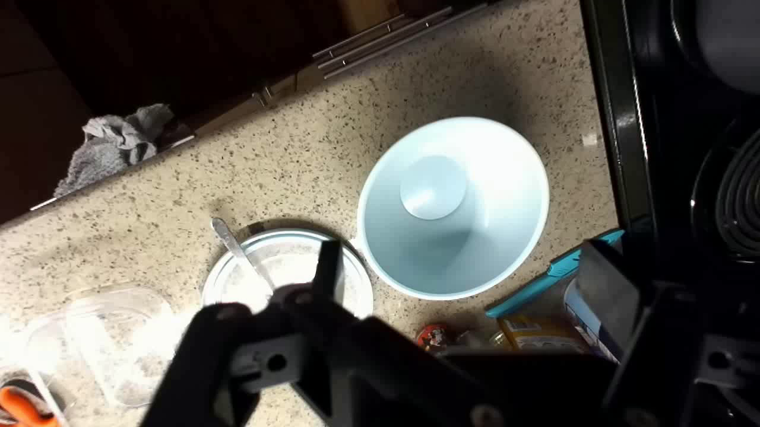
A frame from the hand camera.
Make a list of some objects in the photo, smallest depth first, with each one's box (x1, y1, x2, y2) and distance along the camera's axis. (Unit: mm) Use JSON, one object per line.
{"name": "metal spoon", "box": [211, 218, 275, 300], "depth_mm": 440}
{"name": "black stove", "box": [582, 0, 760, 292], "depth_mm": 458}
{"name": "light blue bowl", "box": [357, 117, 549, 300], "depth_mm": 489}
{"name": "clear plastic container", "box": [24, 286, 181, 427], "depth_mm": 489}
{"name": "gray cloth", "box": [53, 104, 173, 197], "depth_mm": 489}
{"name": "teal plastic utensil", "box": [485, 229, 624, 318], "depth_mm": 545}

